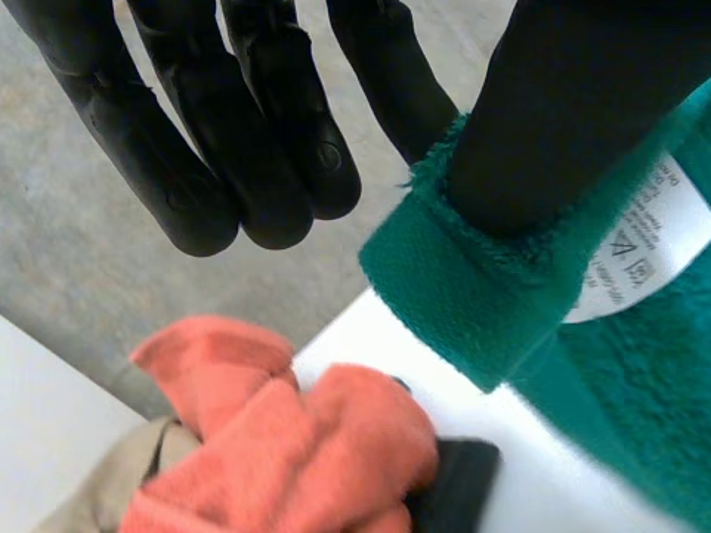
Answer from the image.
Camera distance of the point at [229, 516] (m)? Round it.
0.34
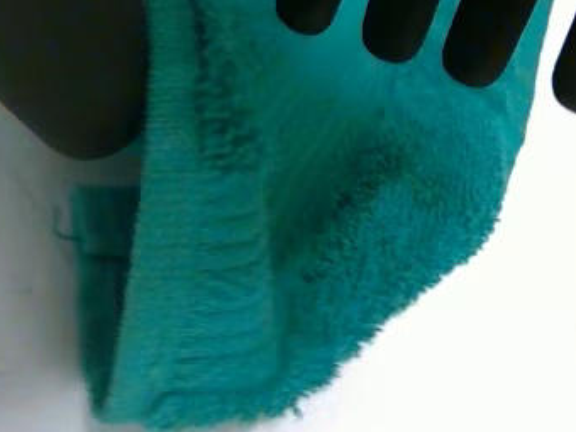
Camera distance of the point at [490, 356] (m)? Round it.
0.20
